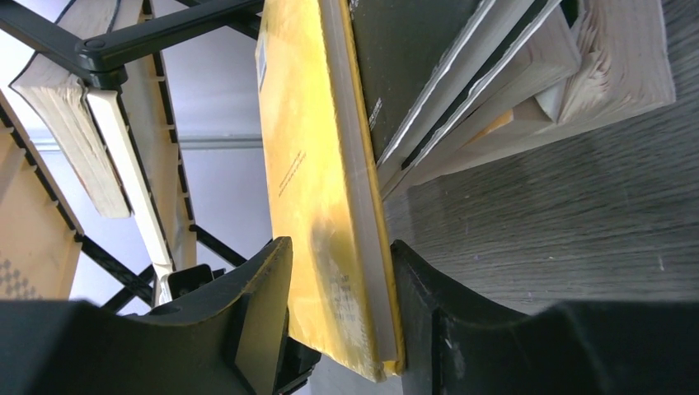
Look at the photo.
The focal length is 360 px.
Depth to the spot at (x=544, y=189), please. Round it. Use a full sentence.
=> The spot at (x=544, y=189) sits 16 cm from the camera.
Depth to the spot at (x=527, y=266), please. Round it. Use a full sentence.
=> The spot at (x=527, y=266) sits 17 cm from the camera.
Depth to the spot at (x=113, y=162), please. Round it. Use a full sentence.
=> The spot at (x=113, y=162) sits 30 cm from the camera.
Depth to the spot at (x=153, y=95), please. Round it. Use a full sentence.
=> The spot at (x=153, y=95) sits 46 cm from the camera.
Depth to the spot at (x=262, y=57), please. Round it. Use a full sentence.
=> The spot at (x=262, y=57) sits 23 cm from the camera.
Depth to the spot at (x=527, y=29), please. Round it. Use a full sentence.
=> The spot at (x=527, y=29) sits 7 cm from the camera.
